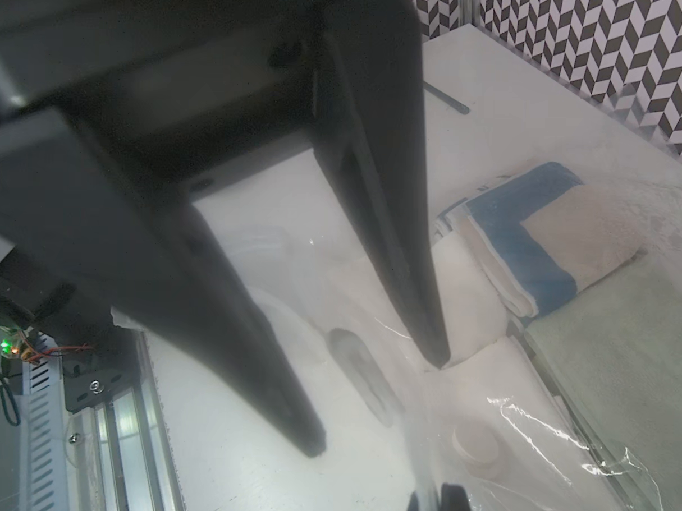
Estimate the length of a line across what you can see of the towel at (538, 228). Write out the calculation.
Actual span ≈ 17.1 cm
Opposite edges: (499, 179), (586, 287)
Span in pixels = √((586 − 499)² + (287 − 179)²) = 139 px
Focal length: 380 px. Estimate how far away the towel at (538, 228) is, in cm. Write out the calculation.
Depth = focal length × actual span / span in pixels = 380 × 17.1 / 139 = 46.7 cm
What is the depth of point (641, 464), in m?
0.312
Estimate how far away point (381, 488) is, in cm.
33.4
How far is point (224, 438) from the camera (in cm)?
36.4
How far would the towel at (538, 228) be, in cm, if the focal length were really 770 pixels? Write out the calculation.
Depth = focal length × actual span / span in pixels = 770 × 17.1 / 139 = 94.7 cm
